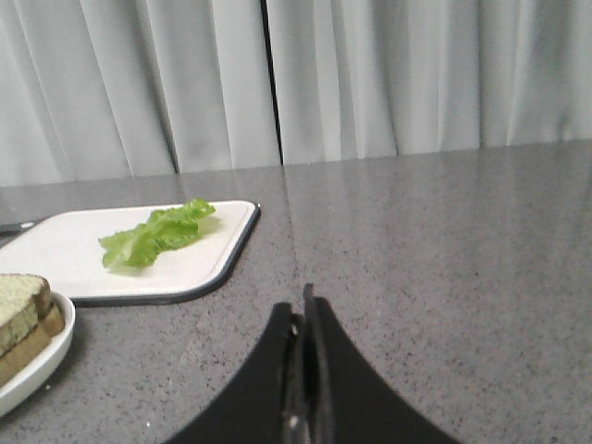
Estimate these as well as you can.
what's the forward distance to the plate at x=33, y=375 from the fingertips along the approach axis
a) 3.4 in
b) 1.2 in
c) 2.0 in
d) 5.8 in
d)

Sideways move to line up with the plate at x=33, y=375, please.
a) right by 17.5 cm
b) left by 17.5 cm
b)

